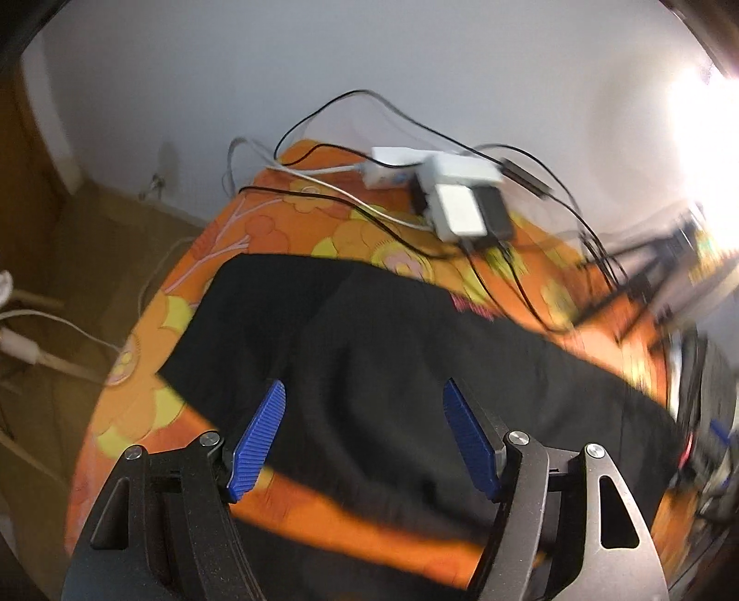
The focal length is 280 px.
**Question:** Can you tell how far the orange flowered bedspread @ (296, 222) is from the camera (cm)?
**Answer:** around 26.9 centimetres

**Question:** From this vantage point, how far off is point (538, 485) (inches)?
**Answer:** around 1.9 inches

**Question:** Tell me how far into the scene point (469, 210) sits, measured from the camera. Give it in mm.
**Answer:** around 258 millimetres

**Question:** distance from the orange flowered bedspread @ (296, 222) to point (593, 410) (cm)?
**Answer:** around 37.3 centimetres

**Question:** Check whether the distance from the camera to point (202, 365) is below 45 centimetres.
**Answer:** yes

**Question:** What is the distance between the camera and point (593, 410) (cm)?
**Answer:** around 21.6 centimetres

